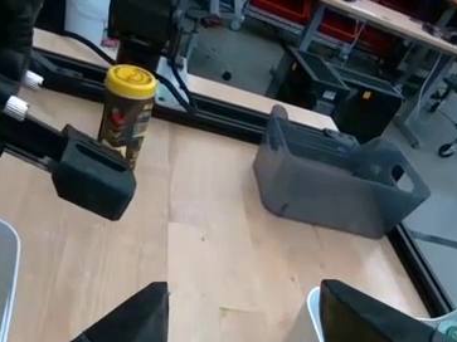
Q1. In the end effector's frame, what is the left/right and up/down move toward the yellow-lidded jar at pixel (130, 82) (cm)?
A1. 8.0 left, then 4.9 up

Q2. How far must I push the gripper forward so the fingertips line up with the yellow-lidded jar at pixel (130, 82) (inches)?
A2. 12.2

